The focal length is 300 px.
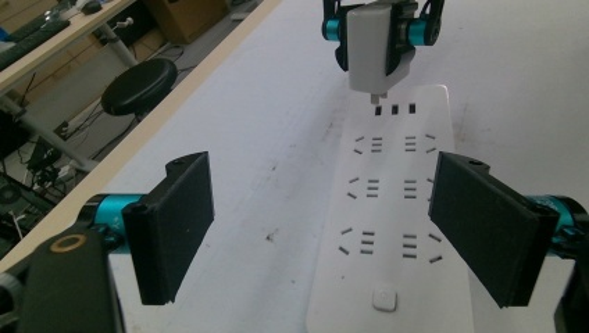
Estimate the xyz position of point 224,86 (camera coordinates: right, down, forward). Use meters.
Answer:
(-0.101, -0.115, 0.432)

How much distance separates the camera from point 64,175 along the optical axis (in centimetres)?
156.1

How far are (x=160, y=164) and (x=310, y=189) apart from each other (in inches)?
7.81

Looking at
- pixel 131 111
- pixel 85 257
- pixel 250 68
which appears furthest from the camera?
pixel 131 111

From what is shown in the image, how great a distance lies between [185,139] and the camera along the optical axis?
0.377 metres

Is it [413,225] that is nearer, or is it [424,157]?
[413,225]

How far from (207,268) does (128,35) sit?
8.087ft

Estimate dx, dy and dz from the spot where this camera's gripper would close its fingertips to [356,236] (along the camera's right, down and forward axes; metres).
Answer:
(0.030, 0.038, 0.083)

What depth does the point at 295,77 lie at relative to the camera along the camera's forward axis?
39.3cm

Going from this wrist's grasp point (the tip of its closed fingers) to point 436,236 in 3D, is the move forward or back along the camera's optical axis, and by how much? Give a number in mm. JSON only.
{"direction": "forward", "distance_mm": 68}

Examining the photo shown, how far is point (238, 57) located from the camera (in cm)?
47.9

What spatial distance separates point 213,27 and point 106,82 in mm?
1091

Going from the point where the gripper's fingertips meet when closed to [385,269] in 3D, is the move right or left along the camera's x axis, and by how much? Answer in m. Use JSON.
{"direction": "right", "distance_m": 0.044}

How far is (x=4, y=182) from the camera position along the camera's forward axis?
3.936 ft

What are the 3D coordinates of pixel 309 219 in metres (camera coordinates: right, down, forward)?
(0.012, 0.044, 0.250)

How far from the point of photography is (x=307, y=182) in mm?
276

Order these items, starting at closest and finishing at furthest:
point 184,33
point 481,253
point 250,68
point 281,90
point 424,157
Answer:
point 481,253 < point 424,157 < point 281,90 < point 250,68 < point 184,33

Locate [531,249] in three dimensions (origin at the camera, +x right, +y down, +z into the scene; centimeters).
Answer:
(5.2, 1.8, 6.6)

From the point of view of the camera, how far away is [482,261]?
0.263 ft

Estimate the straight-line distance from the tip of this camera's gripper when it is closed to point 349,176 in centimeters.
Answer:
12.0

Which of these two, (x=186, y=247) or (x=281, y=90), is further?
(x=281, y=90)

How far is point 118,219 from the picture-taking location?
0.075 metres

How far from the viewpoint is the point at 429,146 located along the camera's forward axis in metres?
0.225

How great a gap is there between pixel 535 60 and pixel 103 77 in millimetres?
1894

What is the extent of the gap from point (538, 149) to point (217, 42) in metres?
2.310

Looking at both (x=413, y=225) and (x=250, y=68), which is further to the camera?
(x=250, y=68)

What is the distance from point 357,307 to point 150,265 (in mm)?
133
